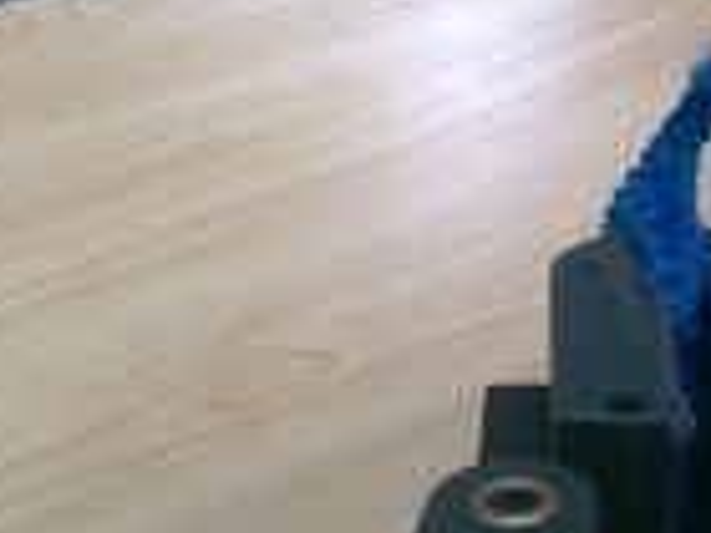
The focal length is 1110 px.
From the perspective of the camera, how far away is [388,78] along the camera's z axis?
0.359m

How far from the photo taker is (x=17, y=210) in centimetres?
31.8

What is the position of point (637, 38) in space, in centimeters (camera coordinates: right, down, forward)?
(9.9, -8.0, 37.5)

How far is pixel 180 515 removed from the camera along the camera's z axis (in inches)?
9.80

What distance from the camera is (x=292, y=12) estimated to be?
1.262 feet

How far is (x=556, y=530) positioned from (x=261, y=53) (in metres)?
0.314

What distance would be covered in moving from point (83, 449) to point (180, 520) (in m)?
0.030

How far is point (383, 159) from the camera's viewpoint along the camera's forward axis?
1.086 feet

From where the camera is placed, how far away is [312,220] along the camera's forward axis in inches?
12.33

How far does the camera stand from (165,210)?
31.6 cm

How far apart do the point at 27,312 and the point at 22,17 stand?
0.132 meters

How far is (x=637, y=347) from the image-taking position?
0.284 ft

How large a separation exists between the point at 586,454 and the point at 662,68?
1.009ft

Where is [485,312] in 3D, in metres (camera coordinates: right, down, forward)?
(0.034, 0.012, 0.287)

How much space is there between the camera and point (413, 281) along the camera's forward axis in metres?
0.296

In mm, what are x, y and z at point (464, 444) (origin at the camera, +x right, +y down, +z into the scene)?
(26, 42, 259)

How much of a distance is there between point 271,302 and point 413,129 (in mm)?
80
